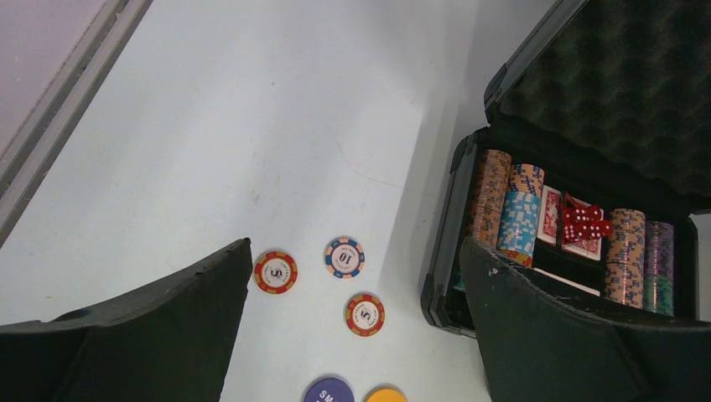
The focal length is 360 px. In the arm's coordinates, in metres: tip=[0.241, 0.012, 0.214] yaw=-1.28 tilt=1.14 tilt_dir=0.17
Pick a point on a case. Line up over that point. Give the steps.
Case: at (596, 95)
Spot straight below the gripper: (301, 275)
Offset right in the image ≈ 0.273 m
Offset up in the image ≈ 0.171 m
Image right, in the arm's axes = (cos(yaw), sin(yaw)) = (cos(-1.28), sin(-1.28)) = (0.287, -0.958)
Image up, in the arm's axes = (-sin(yaw), cos(yaw)) = (0.958, 0.287)
Move = offset right · image right + offset up · image up = 0.273 · (0.287, -0.958) + 0.171 · (0.958, 0.287) = (0.242, -0.212) m
Goal = tip + move = (0.241, 0.012) + (0.242, -0.212) = (0.483, -0.200) m
Distance to move = √(0.242² + (-0.212)²) = 0.322 m
Lined up before moving (within 0.02 m)? 0.322 ≥ 0.02, so no
